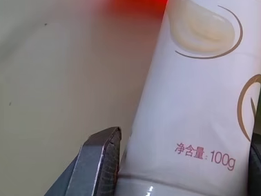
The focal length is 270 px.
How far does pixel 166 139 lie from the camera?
7.6cm

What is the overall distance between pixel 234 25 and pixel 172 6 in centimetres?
2.4

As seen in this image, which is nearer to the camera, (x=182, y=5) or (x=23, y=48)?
(x=182, y=5)

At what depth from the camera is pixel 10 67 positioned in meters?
0.181

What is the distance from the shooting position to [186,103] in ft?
0.261

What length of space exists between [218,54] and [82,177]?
5.5 cm

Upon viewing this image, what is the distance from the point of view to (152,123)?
0.266 ft

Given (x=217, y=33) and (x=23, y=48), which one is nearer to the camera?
(x=217, y=33)

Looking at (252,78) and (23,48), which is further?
(23,48)

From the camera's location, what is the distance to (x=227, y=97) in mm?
79

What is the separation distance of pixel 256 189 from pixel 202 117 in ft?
0.078

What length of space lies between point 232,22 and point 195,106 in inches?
1.31

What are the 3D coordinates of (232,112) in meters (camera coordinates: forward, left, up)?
(0.077, -0.030, -0.004)

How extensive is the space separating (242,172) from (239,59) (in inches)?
1.39

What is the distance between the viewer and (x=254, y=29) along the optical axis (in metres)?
0.092

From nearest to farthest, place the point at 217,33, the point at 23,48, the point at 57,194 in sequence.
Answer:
1. the point at 57,194
2. the point at 217,33
3. the point at 23,48

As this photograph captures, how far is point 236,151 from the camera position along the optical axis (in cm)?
7.3

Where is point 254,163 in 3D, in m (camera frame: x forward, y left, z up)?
(0.071, -0.034, -0.018)

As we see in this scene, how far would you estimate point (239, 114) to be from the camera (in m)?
0.078

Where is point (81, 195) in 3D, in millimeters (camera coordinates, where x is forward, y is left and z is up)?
(62, 11, -22)

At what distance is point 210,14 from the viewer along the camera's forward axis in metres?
0.092

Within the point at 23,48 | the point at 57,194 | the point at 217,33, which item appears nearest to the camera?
the point at 57,194
